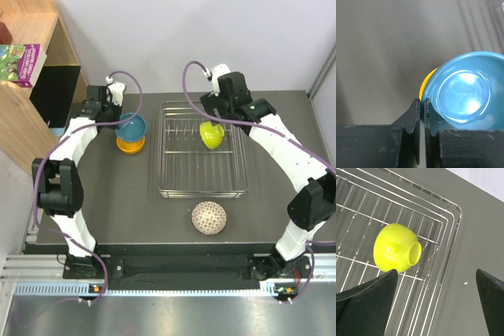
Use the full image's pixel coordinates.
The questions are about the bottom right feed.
| range to the yellow-green bowl at (396, 252) | 0.266 m |
| end effector lateral offset to the yellow-green bowl at (396, 252) | 0.081 m to the left |
